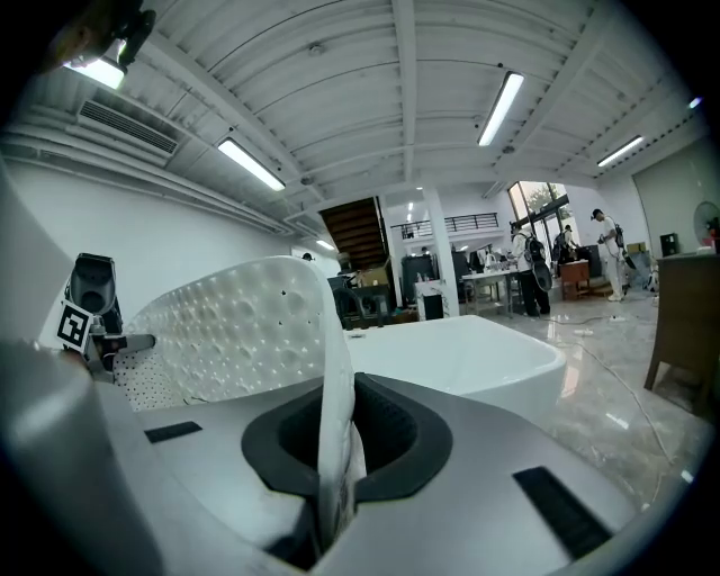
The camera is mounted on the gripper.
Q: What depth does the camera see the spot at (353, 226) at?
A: 3.99 m.
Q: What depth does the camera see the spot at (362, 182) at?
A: 2.93 m.
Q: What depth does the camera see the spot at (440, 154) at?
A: 2.25 m.
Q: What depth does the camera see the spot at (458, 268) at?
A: 2.87 m.
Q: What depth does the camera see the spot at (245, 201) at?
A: 2.45 m.
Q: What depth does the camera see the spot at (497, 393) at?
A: 0.27 m.
